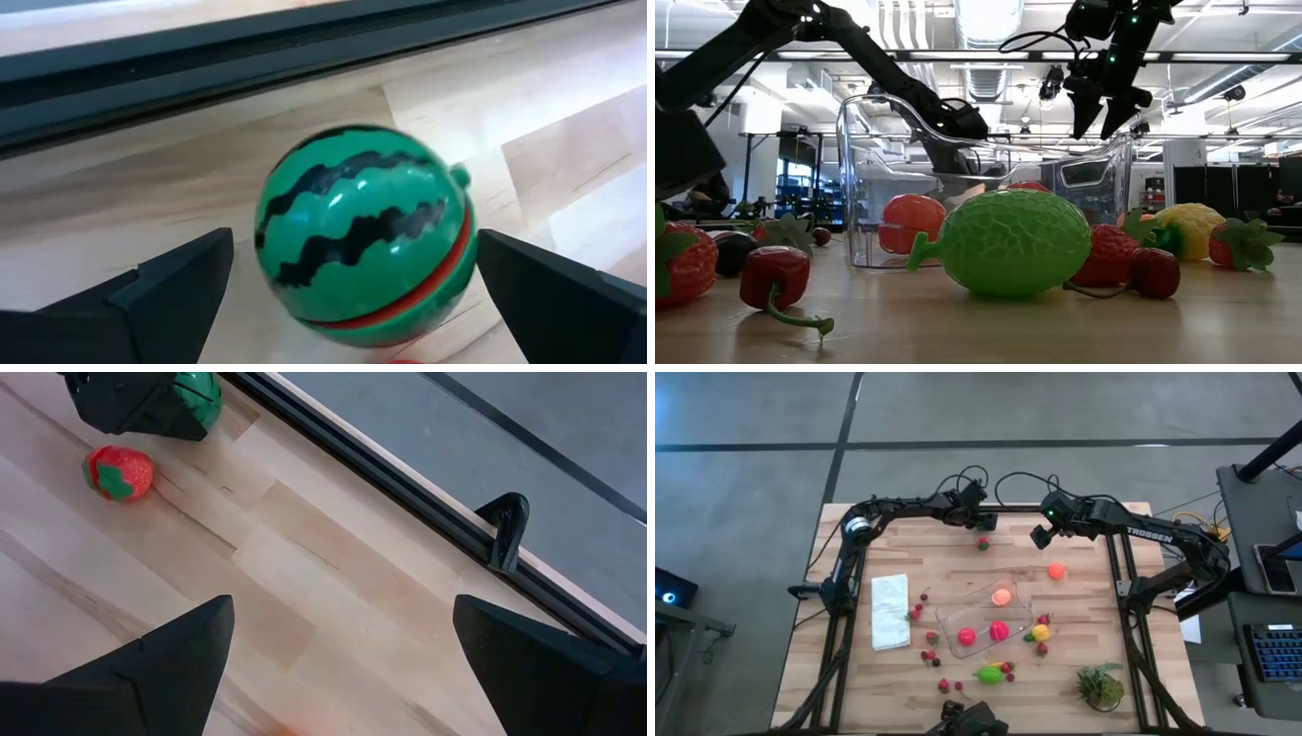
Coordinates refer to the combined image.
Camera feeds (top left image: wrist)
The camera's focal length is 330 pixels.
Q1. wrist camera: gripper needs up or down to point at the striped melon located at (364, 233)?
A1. It's up.

